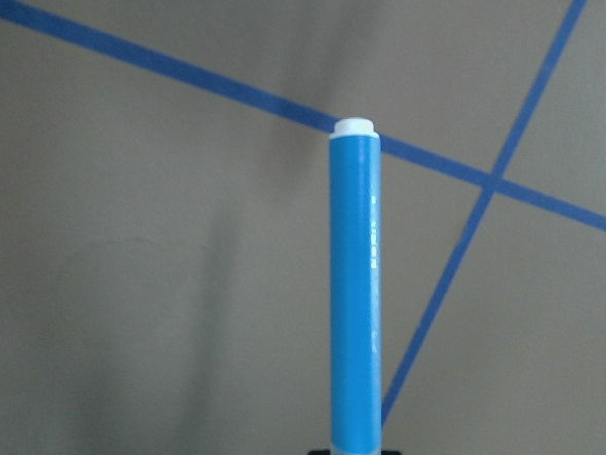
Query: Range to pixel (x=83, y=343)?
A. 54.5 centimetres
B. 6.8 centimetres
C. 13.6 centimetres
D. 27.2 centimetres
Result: D. 27.2 centimetres
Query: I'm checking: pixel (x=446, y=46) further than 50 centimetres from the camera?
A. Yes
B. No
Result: B. No
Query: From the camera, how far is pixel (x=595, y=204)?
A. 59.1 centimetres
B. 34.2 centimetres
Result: B. 34.2 centimetres
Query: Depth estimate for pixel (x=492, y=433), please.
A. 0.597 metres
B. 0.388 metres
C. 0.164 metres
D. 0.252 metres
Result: B. 0.388 metres
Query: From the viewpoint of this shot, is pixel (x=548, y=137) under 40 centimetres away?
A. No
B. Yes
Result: B. Yes
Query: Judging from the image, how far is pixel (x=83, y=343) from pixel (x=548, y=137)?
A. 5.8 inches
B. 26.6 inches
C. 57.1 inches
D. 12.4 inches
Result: D. 12.4 inches
